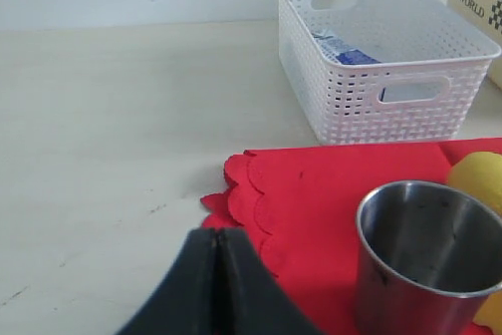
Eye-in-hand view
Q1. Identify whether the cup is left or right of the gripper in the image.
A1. It's right for the cup.

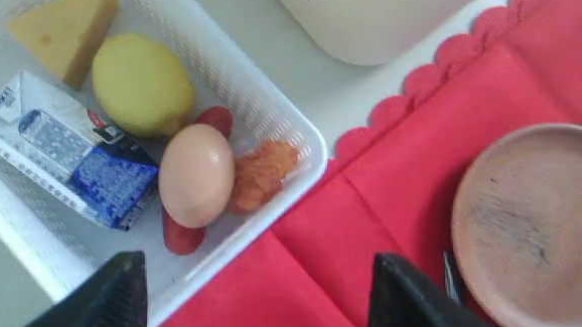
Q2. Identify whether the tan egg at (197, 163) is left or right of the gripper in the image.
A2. It's left for the tan egg at (197, 163).

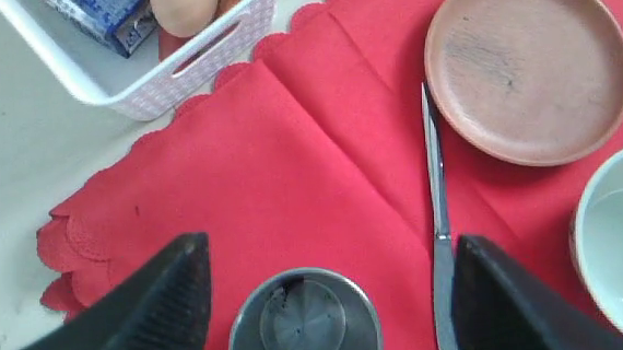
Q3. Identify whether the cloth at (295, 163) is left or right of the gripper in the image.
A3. It's left for the cloth.

